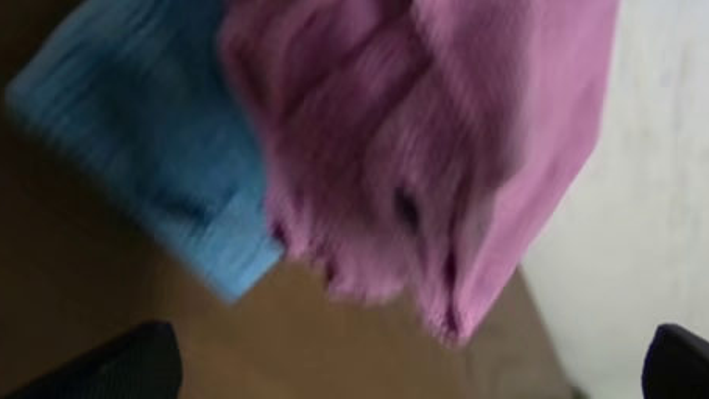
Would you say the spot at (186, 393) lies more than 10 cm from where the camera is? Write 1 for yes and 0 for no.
1
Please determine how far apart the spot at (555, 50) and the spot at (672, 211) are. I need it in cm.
Around 33.5 cm, point to point.
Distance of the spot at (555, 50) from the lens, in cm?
Its depth is about 12.9 cm.
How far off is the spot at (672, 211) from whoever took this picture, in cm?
Roughly 38.9 cm.
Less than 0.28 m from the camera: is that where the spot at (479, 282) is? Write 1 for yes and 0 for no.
1
